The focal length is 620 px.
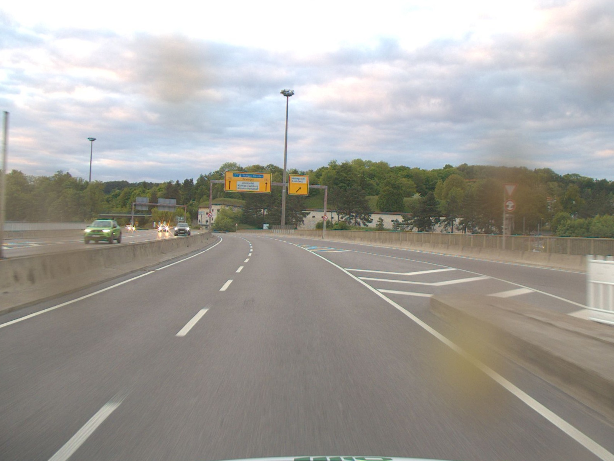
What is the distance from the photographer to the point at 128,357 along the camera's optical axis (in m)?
7.39

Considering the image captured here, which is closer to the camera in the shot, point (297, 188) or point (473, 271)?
point (473, 271)

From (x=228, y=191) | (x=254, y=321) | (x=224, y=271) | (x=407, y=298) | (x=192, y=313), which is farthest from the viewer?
(x=228, y=191)

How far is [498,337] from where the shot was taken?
808 cm

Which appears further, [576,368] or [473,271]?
[473,271]

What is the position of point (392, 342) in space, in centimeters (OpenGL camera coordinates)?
(117, -145, -845)

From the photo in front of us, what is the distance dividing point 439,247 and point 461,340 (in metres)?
32.4

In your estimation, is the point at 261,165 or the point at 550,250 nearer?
the point at 550,250

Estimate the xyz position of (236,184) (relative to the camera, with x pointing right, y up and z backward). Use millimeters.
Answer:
(-8726, 5357, -76748)

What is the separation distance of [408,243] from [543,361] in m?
40.5

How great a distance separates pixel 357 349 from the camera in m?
7.93

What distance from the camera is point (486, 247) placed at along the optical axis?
33.2 metres

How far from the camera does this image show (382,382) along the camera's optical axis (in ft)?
20.5

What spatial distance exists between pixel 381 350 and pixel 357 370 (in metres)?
1.17

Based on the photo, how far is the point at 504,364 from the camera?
279 inches

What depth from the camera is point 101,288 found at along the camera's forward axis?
50.3 ft

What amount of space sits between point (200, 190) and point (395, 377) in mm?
71242

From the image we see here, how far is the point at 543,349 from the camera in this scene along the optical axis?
6.71 metres

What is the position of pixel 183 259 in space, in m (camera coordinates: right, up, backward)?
(-5.71, -1.27, -28.72)

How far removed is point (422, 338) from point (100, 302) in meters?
7.07

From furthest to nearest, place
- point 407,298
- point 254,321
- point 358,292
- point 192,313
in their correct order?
point 358,292
point 407,298
point 192,313
point 254,321

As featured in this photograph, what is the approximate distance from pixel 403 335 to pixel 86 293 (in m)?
8.20

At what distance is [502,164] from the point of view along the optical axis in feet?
103
